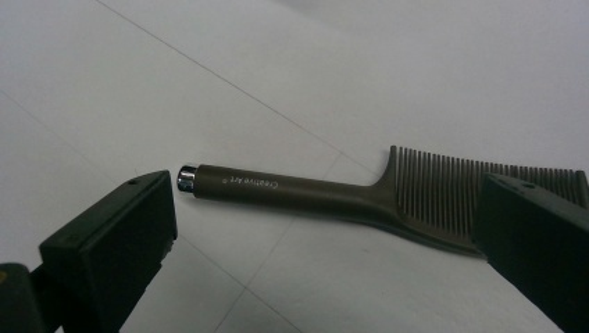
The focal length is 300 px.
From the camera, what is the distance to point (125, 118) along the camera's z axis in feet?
0.640

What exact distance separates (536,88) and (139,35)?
0.262 m

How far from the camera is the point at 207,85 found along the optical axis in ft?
0.649

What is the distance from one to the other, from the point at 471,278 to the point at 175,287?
157 millimetres

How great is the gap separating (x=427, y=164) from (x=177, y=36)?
0.608 ft

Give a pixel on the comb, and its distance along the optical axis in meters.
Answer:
(361, 193), 0.158 meters

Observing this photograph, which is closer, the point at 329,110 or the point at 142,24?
the point at 329,110

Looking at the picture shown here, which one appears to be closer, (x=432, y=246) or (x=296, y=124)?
(x=432, y=246)

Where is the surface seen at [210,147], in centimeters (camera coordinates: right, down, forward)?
(-5.1, -1.1, 18.6)

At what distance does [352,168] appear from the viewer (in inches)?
6.91

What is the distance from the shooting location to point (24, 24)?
22.2 centimetres

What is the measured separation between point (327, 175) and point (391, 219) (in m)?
0.043

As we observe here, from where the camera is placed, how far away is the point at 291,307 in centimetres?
15.8

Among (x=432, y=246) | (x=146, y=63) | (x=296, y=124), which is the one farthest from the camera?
(x=146, y=63)

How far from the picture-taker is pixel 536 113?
0.580ft

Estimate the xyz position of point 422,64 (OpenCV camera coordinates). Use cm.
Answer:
(8.2, -6.5, 19.1)

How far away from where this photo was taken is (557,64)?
0.184 meters

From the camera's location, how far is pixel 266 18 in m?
0.209
